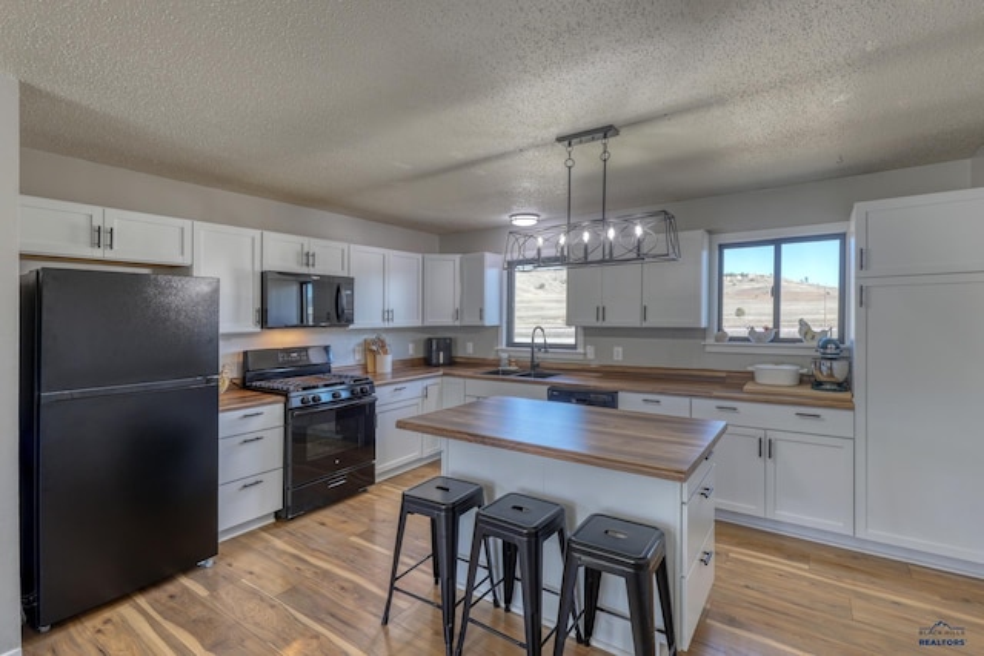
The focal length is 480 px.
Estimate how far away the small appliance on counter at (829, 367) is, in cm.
316.6
